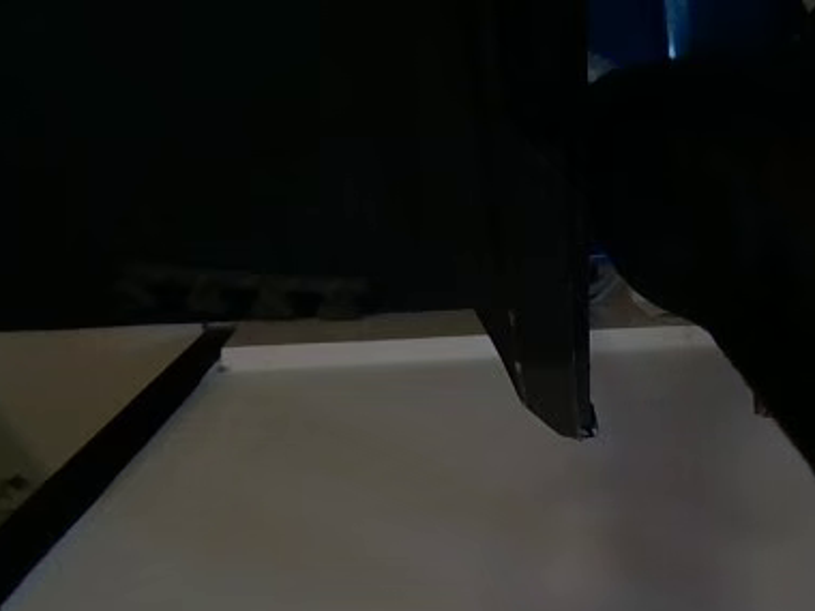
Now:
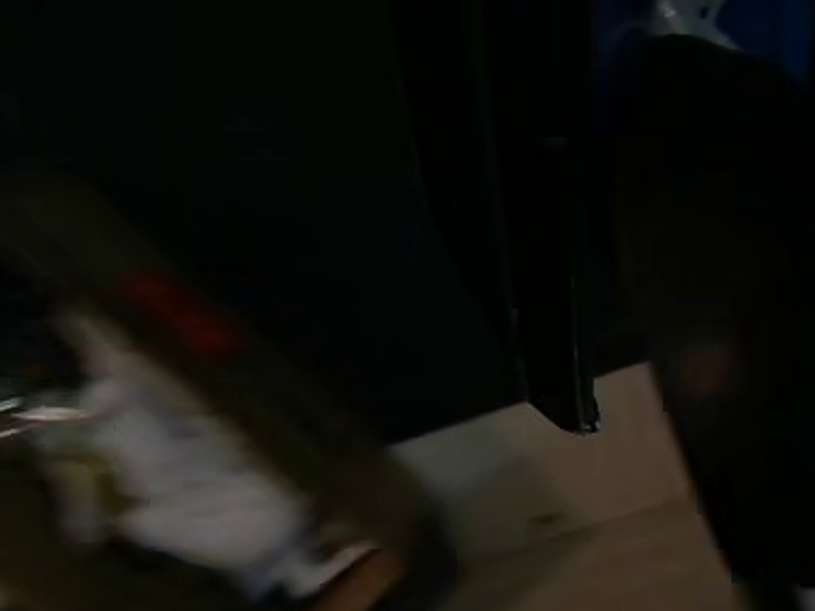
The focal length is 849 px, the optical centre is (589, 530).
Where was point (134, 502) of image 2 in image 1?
out of view
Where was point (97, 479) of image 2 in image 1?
out of view
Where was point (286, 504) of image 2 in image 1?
out of view
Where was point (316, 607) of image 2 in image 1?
out of view
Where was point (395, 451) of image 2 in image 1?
out of view
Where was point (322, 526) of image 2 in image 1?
out of view
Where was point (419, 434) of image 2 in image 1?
out of view
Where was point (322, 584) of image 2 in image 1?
out of view
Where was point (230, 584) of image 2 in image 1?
out of view
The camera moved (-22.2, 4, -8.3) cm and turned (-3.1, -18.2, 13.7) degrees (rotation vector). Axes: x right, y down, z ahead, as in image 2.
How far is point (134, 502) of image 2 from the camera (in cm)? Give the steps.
In image 1: out of view, so can't triangulate
Depth by eye: about 71.1 cm
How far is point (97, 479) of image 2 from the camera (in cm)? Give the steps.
In image 1: out of view, so can't triangulate
Depth by eye: about 70.5 cm
